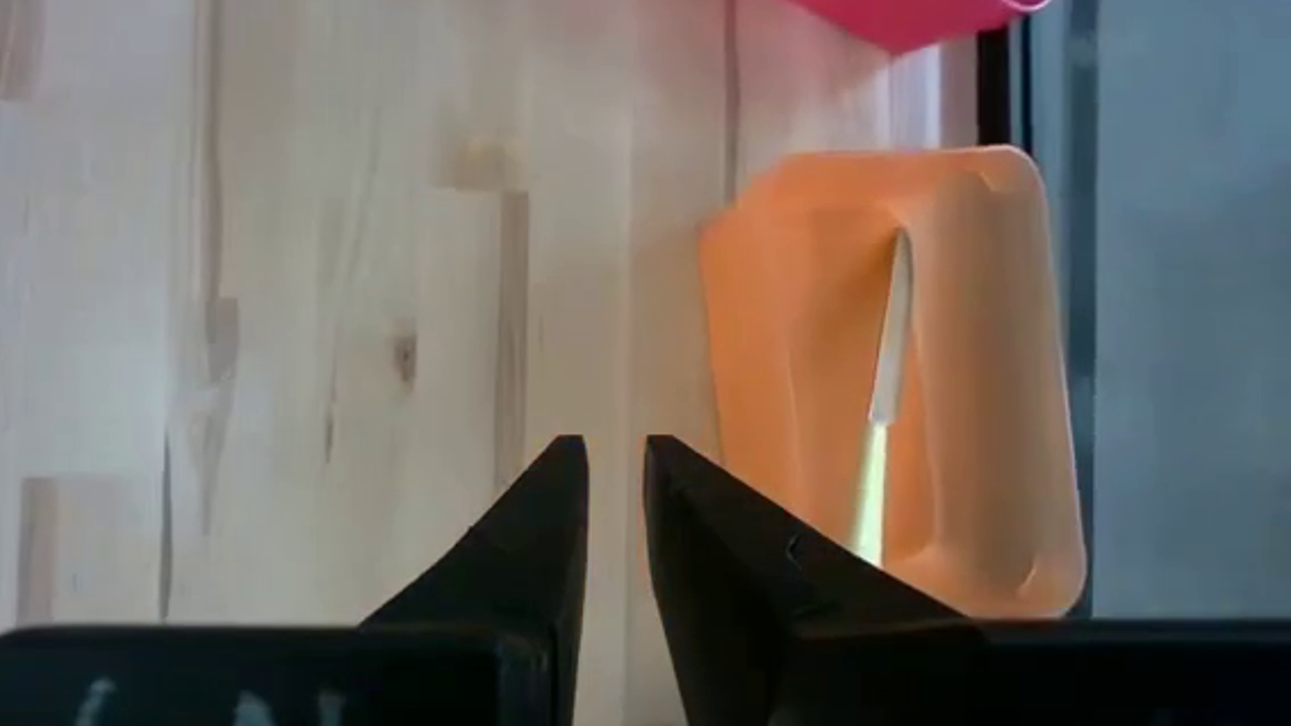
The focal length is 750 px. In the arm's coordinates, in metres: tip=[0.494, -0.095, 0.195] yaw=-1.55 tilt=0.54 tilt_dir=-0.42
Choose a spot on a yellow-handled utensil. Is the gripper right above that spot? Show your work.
Yellow-handled utensil: pixel (884, 388)
Spot straight below the gripper: (465, 456)
Offset right in the picture ≈ 0.170 m
Offset up in the picture ≈ 0.028 m
Picture right, in the arm's axes = (cos(yaw), sin(yaw)) = (cos(-1.55), sin(-1.55)) = (0.021, -1.000)
Picture up, in the arm's axes = (-sin(yaw), cos(yaw)) = (1.000, 0.021)
Move = offset right × picture right + offset up × picture up = 0.170 × (0.021, -1.000) + 0.028 × (1.000, 0.021) = (0.032, -0.169) m
Target = tip + move = (0.494, -0.095) + (0.032, -0.169) = (0.526, -0.264) m
Distance to move = √(0.032² + (-0.169)²) = 0.172 m
Lined up (within 0.02 m)? 0.172 ≥ 0.02, so no
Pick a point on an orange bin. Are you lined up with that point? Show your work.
Orange bin: pixel (977, 353)
Spot straight below the gripper: (465, 456)
Offset right in the picture ≈ 0.224 m
Offset up in the picture ≈ 0.045 m
Picture right, in the arm's axes = (cos(yaw), sin(yaw)) = (cos(-1.55), sin(-1.55)) = (0.021, -1.000)
Picture up, in the arm's axes = (-sin(yaw), cos(yaw)) = (1.000, 0.021)
Move = offset right × picture right + offset up × picture up = 0.224 × (0.021, -1.000) + 0.045 × (1.000, 0.021) = (0.050, -0.223) m
Target = tip + move = (0.494, -0.095) + (0.050, -0.223) = (0.544, -0.318) m
Distance to move = √(0.050² + (-0.223)²) = 0.229 m
Lined up (within 0.02 m)? 0.229 ≥ 0.02, so no
